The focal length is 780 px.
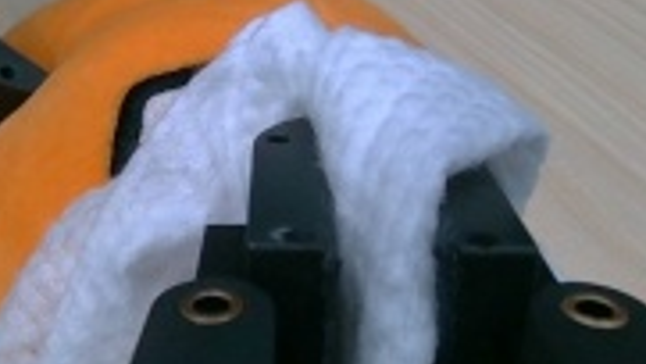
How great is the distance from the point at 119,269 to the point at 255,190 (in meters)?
0.022

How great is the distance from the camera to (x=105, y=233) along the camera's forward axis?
9.5cm

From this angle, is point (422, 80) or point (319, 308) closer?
point (319, 308)

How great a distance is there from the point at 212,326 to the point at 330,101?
0.039 m

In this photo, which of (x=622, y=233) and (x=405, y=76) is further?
(x=622, y=233)

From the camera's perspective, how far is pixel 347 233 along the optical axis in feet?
0.284

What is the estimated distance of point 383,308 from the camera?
80 mm

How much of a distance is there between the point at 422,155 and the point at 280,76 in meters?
0.029

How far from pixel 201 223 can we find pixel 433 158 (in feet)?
0.095

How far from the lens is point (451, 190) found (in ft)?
0.288

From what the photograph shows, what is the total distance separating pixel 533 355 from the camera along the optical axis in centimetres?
6.8

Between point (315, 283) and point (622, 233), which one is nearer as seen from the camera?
point (315, 283)

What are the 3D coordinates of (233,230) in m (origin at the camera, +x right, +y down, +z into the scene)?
(-0.010, 0.005, 0.086)

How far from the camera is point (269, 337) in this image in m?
0.065

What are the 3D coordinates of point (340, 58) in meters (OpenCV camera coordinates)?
(0.002, -0.016, 0.102)

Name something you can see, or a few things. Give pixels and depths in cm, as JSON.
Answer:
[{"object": "white wipe", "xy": [326, 162], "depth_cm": 9.3}]

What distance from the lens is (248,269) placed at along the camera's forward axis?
0.075 m

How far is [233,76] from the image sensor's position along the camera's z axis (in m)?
0.109
